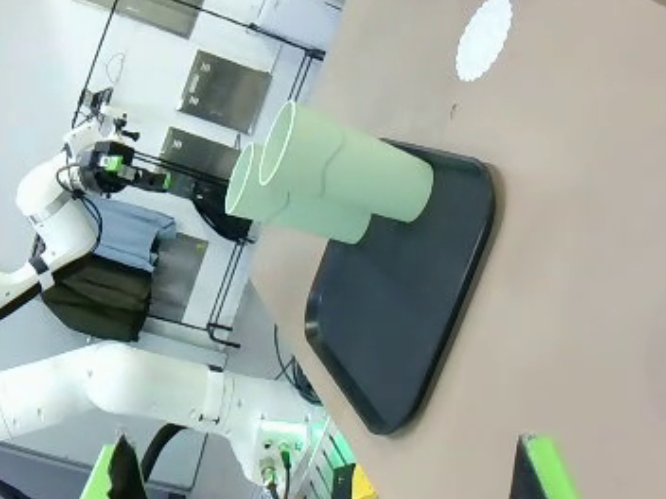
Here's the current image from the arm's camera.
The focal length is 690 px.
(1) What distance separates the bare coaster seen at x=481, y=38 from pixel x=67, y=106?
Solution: 391.1 cm
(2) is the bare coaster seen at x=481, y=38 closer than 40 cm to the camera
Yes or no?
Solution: no
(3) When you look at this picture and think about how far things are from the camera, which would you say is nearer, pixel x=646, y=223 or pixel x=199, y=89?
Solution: pixel x=646, y=223
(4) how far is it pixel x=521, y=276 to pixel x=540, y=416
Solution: 11.2 cm
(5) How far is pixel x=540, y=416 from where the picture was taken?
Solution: 43.3 cm
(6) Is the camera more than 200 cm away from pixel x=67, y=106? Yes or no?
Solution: yes
